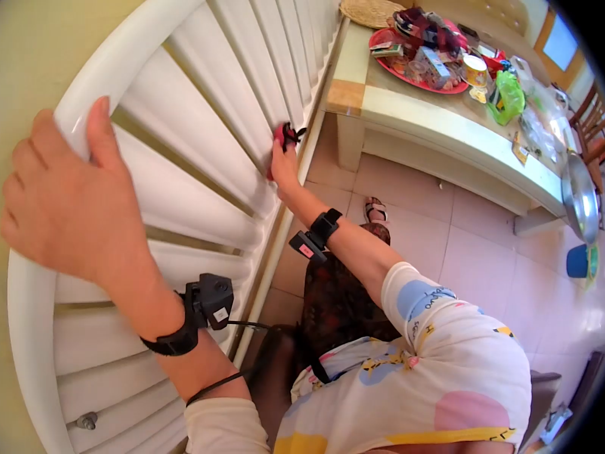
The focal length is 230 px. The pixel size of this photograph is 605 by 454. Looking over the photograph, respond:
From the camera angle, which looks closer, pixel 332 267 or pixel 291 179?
pixel 291 179

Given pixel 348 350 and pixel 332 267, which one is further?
pixel 332 267

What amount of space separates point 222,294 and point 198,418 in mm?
162

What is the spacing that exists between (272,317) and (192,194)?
78.2 cm

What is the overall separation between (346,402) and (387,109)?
0.627 m

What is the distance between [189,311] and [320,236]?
0.254m

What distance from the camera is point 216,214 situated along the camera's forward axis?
0.326m

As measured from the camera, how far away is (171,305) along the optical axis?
15.1cm

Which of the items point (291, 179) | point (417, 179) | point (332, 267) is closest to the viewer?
point (291, 179)

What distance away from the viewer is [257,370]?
56.3cm

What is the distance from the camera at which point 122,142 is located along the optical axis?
13.7 cm

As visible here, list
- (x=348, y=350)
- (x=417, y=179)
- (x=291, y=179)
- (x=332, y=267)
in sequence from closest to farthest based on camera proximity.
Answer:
(x=291, y=179)
(x=348, y=350)
(x=332, y=267)
(x=417, y=179)

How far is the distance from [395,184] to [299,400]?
0.965 metres

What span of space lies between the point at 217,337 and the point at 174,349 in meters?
0.385

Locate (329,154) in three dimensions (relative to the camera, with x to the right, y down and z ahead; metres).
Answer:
(0.132, -0.337, 1.045)

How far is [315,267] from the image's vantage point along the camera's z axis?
1.845 ft

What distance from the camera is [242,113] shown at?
30.7cm

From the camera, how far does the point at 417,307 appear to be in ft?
0.788

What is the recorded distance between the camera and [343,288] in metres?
0.531

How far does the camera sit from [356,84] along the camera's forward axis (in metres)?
0.562

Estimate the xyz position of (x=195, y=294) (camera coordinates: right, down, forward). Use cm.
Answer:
(-9.7, 6.3, 19.2)

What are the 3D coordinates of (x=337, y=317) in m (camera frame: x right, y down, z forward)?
(0.088, 0.212, 0.519)
